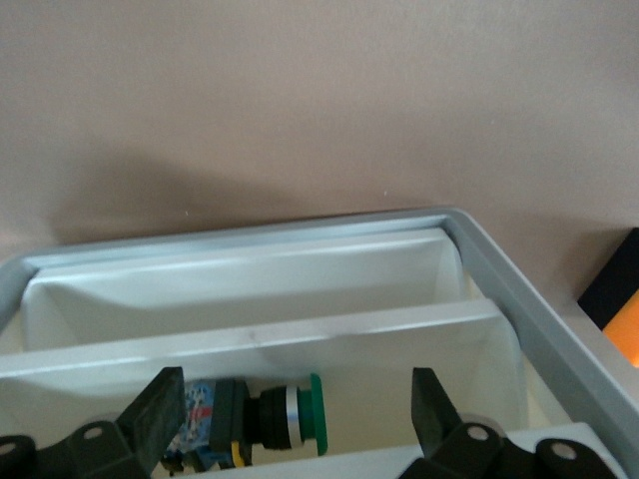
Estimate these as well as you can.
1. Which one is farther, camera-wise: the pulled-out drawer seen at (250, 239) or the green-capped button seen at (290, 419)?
the pulled-out drawer
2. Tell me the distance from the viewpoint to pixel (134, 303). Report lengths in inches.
around 9.5 in
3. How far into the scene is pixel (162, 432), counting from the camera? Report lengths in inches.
around 5.1 in
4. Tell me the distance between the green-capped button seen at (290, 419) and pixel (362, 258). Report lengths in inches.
around 4.1 in
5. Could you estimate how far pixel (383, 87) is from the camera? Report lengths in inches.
around 8.2 in
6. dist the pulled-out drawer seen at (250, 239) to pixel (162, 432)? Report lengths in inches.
around 4.9 in
